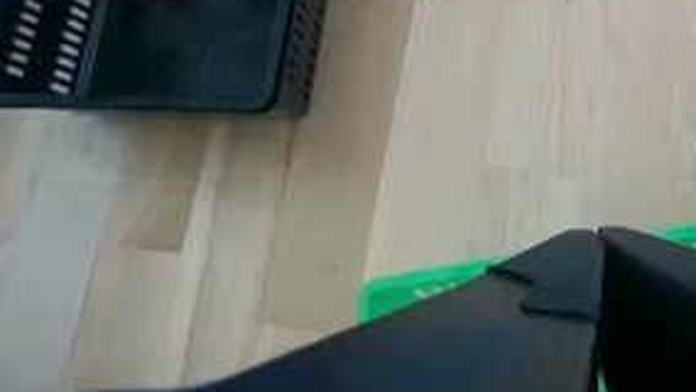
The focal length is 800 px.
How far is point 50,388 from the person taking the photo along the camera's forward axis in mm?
382

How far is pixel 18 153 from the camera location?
0.429 metres

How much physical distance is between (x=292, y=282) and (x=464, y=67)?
0.116 metres

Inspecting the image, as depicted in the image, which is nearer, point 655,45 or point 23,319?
point 655,45

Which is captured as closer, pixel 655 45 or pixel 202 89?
pixel 655 45

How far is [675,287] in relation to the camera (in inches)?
2.84

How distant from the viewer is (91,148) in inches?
16.16

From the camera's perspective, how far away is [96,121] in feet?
1.361

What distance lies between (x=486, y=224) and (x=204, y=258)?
126 millimetres

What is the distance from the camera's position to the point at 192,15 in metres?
0.414

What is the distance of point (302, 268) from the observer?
13.59 inches

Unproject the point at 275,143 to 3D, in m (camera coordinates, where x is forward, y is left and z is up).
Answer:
(0.365, 0.030, 0.024)

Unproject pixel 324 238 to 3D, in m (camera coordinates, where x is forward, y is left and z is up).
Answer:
(0.344, 0.008, -0.017)

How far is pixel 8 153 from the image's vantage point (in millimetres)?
431

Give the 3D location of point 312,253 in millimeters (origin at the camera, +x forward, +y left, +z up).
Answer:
(345, 13, -24)

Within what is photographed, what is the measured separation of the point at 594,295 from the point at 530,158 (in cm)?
25.6

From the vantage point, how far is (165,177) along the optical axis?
1.268 ft

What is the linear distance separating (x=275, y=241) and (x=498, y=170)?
0.330 ft

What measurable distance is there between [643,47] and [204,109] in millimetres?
181

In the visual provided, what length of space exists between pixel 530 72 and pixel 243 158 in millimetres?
134
